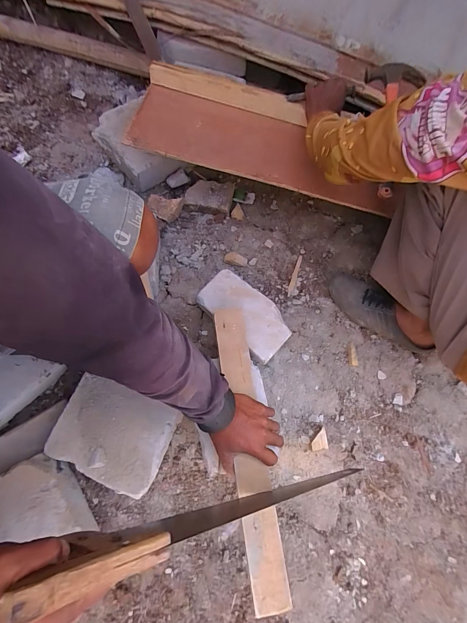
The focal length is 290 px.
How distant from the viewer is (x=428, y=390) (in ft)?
2.149

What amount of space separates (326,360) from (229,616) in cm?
48.7

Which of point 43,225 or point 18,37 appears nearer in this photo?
point 43,225

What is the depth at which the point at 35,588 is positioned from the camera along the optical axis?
0.787ft

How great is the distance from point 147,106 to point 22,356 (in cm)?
59.8

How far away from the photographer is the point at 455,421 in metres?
0.641

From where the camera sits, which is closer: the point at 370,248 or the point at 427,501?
the point at 427,501

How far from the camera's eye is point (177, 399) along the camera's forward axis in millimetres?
364

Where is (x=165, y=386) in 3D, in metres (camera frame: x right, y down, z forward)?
(-0.078, 0.086, 0.338)

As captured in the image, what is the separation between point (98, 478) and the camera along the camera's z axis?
49.7 centimetres

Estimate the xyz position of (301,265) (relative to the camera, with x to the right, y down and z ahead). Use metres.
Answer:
(0.172, -0.116, 0.743)

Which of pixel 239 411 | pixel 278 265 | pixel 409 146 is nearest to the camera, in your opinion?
pixel 409 146

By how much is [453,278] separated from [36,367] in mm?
734

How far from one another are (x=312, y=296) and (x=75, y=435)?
1.861ft

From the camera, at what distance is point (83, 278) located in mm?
210

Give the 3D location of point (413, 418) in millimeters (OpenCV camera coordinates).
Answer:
(389, 233, 639)

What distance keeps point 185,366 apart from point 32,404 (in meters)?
0.457

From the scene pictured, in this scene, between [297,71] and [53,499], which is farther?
[297,71]

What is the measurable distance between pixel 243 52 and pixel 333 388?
887 millimetres

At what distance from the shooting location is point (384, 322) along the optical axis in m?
0.650

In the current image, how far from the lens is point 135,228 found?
279 millimetres

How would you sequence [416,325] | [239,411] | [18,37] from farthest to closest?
[18,37] > [416,325] > [239,411]

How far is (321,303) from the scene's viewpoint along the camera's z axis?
2.308 feet
